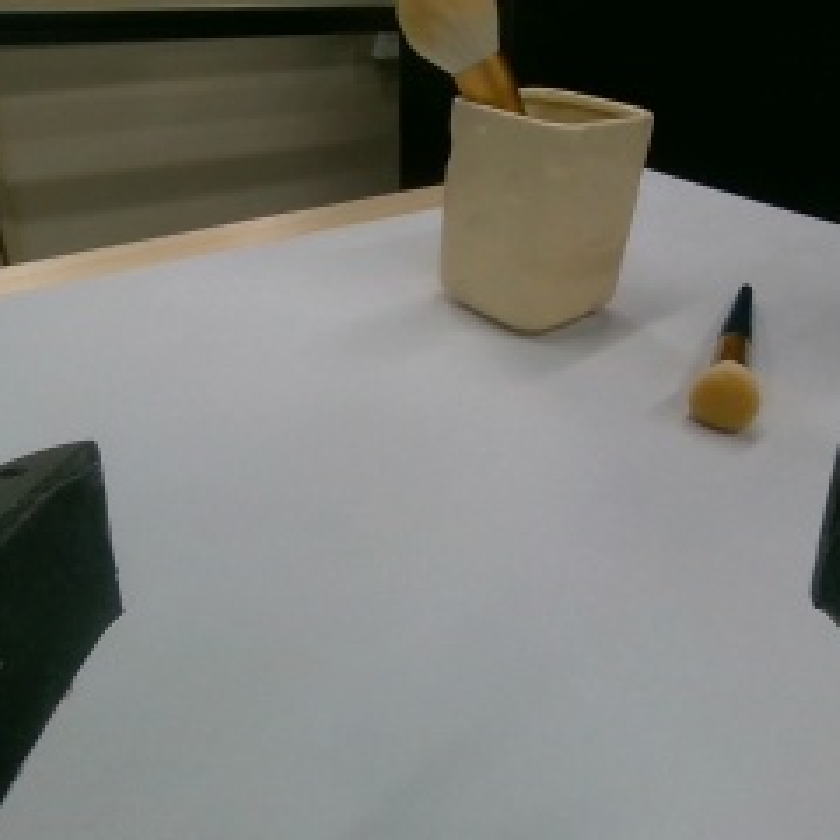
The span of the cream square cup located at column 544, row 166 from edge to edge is 9.8cm.
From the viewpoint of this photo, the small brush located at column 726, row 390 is 32.4cm away.
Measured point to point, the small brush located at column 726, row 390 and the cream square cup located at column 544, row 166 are 13.1cm apart.
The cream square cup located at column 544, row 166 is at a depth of 35.2cm.
